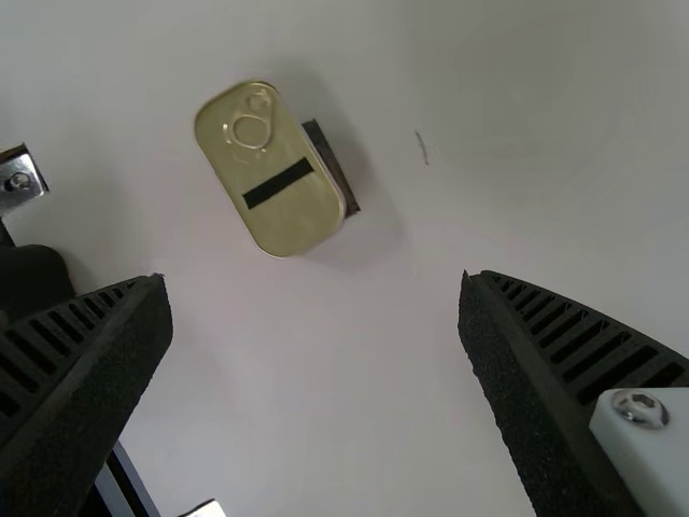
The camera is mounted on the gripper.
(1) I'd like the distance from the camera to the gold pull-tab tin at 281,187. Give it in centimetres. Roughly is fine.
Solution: Measured from the camera, the gold pull-tab tin at 281,187 is 24 centimetres away.
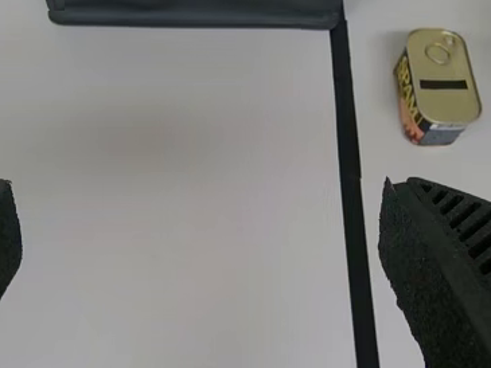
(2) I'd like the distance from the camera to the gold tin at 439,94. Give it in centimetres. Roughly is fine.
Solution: Measured from the camera, the gold tin at 439,94 is 46 centimetres away.
